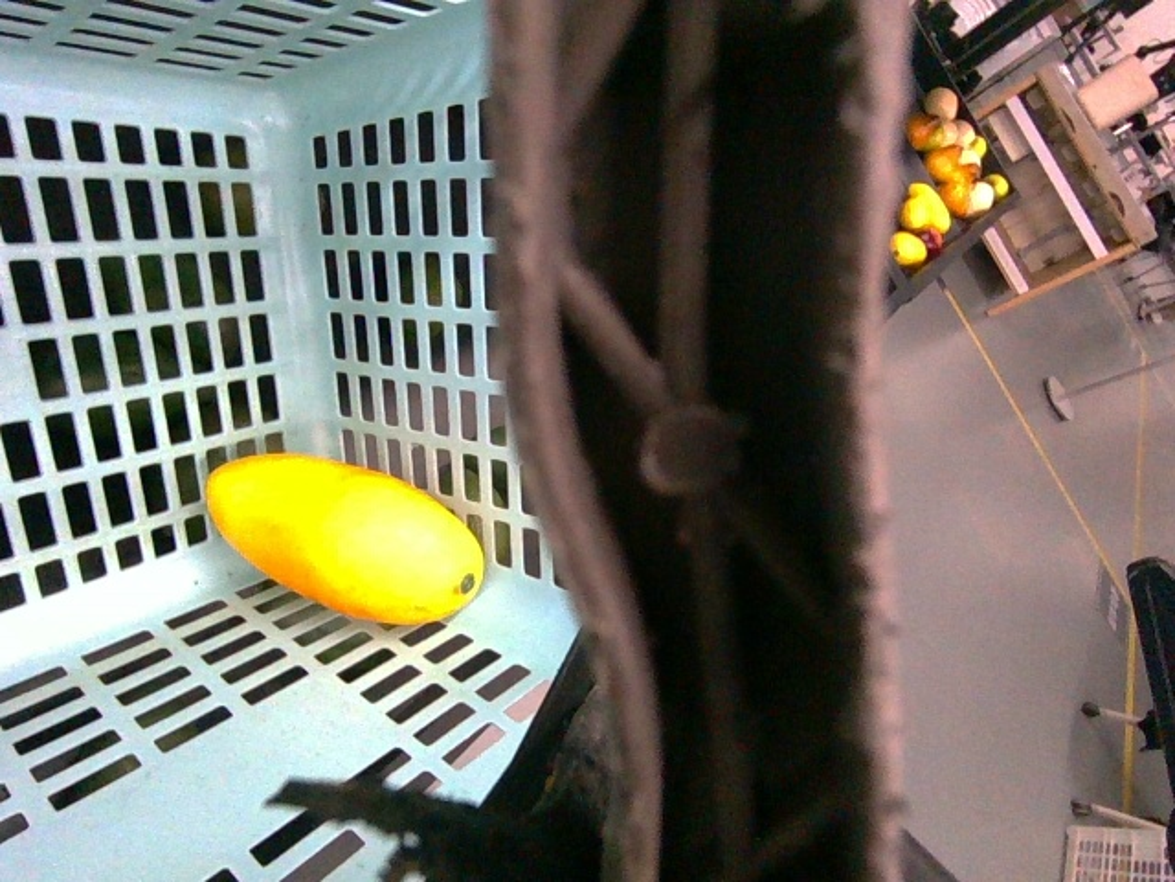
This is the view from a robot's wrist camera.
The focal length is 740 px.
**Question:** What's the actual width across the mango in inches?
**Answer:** around 2.2 inches

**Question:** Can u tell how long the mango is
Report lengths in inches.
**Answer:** around 4.6 inches

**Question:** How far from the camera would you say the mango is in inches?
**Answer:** around 10.9 inches

